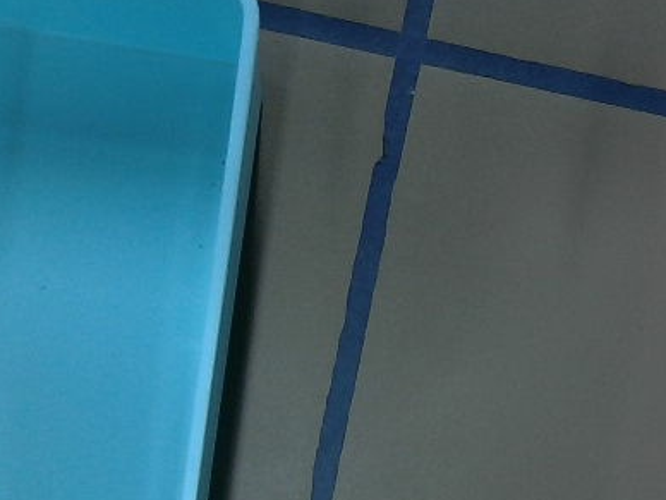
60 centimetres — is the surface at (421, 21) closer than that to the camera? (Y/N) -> Y
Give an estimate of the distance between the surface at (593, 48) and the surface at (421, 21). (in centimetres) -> 7.0 centimetres
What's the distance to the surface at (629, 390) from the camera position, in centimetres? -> 32.5 centimetres
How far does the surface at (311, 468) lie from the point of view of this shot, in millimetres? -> 329 millimetres
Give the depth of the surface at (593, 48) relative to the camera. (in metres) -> 0.318 metres
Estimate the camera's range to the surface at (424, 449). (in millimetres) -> 328 millimetres
